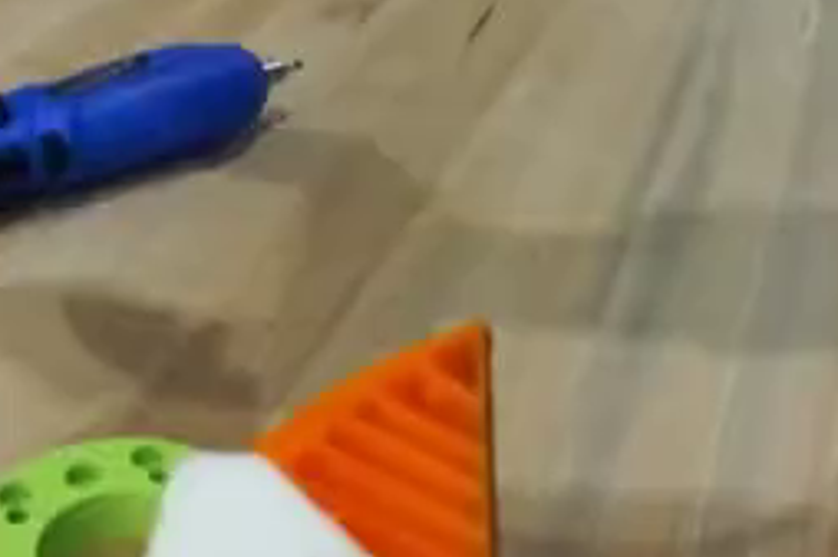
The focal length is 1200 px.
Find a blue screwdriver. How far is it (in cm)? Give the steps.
Location: (156, 107)
Edges: (17, 91), (47, 195)
Size in pixels = √((47 − 17)² + (195 − 91)²) = 108 px
True size ≈ 4.2 cm
Distance = focal length × true size ÷ size in pixels = 1200 × 4.2 ÷ 108 = 46.7 cm
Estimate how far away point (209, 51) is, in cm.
51.6
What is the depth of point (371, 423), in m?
0.163
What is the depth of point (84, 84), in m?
0.485
